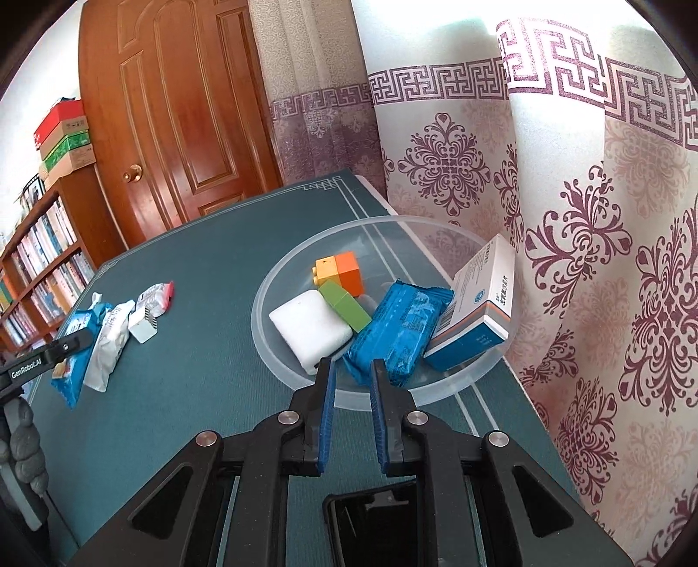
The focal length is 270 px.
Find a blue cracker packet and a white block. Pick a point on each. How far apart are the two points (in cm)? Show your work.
Blue cracker packet: pixel (398, 331), depth ≈ 18.2 cm
White block: pixel (309, 326), depth ≈ 19.6 cm
Gap in the image plane ≈ 6.4 cm
Depth gap = 19.6 - 18.2 = 1.4 cm
Total distance = √(gap in the image plane² + depth gap²) = √(6.4² + 1.4²) = 6.6 cm
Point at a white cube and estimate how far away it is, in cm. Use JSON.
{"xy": [141, 323], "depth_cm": 25.2}
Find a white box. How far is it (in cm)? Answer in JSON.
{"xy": [476, 322], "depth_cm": 14.0}
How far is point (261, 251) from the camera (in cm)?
36.5
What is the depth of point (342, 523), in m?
0.107
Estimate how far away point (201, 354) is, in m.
0.234
